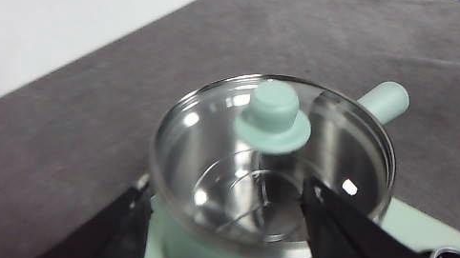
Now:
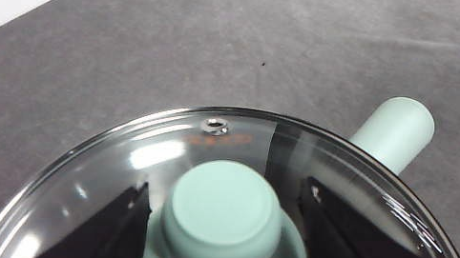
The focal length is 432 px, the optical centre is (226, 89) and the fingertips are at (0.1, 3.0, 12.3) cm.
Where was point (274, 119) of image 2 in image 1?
[303, 82]
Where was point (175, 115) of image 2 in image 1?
[253, 78]
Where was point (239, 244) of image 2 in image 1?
[282, 105]
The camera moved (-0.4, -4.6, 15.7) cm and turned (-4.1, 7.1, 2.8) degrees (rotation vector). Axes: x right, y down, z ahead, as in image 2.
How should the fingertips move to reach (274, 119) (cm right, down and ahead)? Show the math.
Match in image 1: (303, 82)
Lens distortion: small
With the camera's turn undone = (303, 82) rotated by (4.1, -7.1, -2.8) degrees = (248, 49)
Shift in y = 49 − 119 = -70 px
Pixels from centre = 49 − 89 = -40 px
Depth = (focal length × move down − pixels from centre × move ahead) ÷ shift = (432 × (-4.6) − (-40) × 15.7) ÷ (-70) = (-1987.2 − (-628)) ÷ (-70) = -1359.2 ÷ (-70) = 19.4 cm
Right of the camera = (x − centre x) × depth ÷ focal length = (274 − 226) × 19.4 ÷ 432 = 2.2 cm
Down from the camera = (y − centre y) × depth ÷ focal length = (119 − 89) × 19.4 ÷ 432 = 1.3 cm
Offset = (right, down, depth) − fingertips = (2.2, 1.3, 19.4) − (0.1, 3.0, 12.3) = (2.1, -1.7, 7.1) cm
Would the fingertips close on that exact spot? no
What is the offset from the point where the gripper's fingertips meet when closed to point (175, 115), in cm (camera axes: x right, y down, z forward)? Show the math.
Match in image 1: (253, 78)
Lens distortion: small
With the camera's turn undone = (253, 78) rotated by (4.1, -7.1, -2.8) degrees = (198, 47)
Shift in y = 47 − 115 = -68 px
Pixels from centre = 47 − 89 = -42 px
Depth = (focal length × move down − pixels from centre × move ahead) ÷ shift = (432 × (-4.6) − (-42) × 15.7) ÷ (-68) = (-1987.2 − (-659.4)) ÷ (-68) = -1327.8 ÷ (-68) = 19.5 cm
Right of the camera = (x − centre x) × depth ÷ focal length = (175 − 226) × 19.5 ÷ 432 = -2.3 cm
Down from the camera = (y − centre y) × depth ÷ focal length = (115 − 89) × 19.5 ÷ 432 = 1.2 cm
Offset = (right, down, depth) − fingertips = (-2.3, 1.2, 19.5) − (0.1, 3.0, 12.3) = (-2.4, -1.8, 7.2) cm
Would the fingertips close on that exact spot? no
